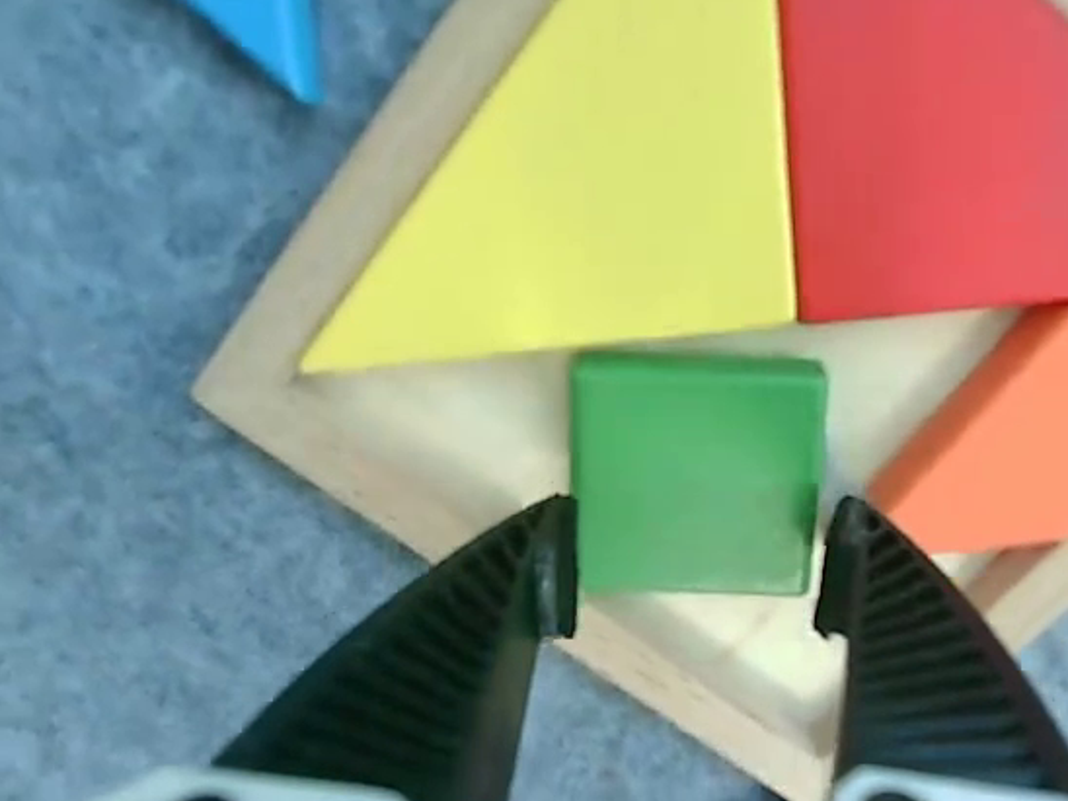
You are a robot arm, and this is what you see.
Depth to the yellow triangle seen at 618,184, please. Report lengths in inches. 4.4 inches
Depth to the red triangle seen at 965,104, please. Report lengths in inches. 4.3 inches
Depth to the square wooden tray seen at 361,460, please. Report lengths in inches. 4.9 inches
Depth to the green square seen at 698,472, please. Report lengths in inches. 4.9 inches
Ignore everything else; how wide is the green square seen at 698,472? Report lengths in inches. 1.4 inches
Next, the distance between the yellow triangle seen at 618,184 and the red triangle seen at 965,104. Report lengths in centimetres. 4.4 centimetres
